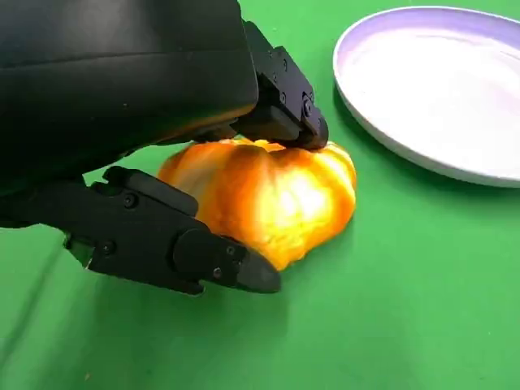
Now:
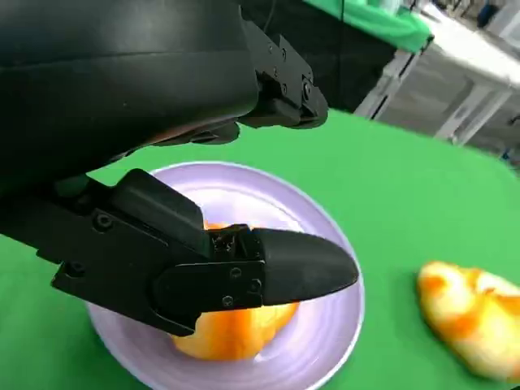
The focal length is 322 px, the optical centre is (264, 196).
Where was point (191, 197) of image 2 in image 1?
[398, 44]
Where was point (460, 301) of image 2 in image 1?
out of view
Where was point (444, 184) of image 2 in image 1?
out of view
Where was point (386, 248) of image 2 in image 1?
out of view
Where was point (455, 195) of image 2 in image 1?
out of view
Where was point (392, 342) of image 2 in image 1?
out of view
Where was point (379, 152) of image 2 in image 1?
out of view
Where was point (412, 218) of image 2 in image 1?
out of view
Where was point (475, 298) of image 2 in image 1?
out of view
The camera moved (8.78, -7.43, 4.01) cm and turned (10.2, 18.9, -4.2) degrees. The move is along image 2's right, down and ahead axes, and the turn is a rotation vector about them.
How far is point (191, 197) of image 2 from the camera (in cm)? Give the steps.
Match in image 1: (398, 44)
Lens distortion: small
With the camera's turn undone = (398, 44) rotated by (-10.2, -18.9, 4.2) degrees = (288, 123)
Shift in x = 288 − 191 = 97 px
Pixels from centre = 288 − 264 = 24 px
Depth = (focal length × move right − pixels from centre × move ahead) ÷ shift = (322 × 8.78 − 24 × 4.01) ÷ 97 = (2827.16 − 96.24) ÷ 97 = 2730.92 ÷ 97 = 28.2 cm
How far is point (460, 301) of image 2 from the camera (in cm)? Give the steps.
Match in image 1: out of view, so can't triangulate
Depth ≈ 24.9 cm
